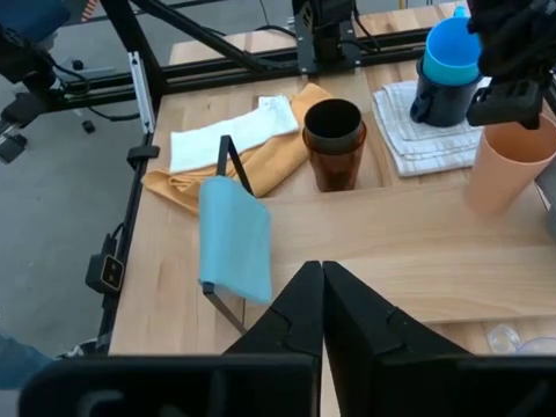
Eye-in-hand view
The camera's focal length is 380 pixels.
The forward distance from the fingertips along the gripper's axis to the amber translucent cup is 16 inches.
For alignment with the amber translucent cup, the direction of travel is right.
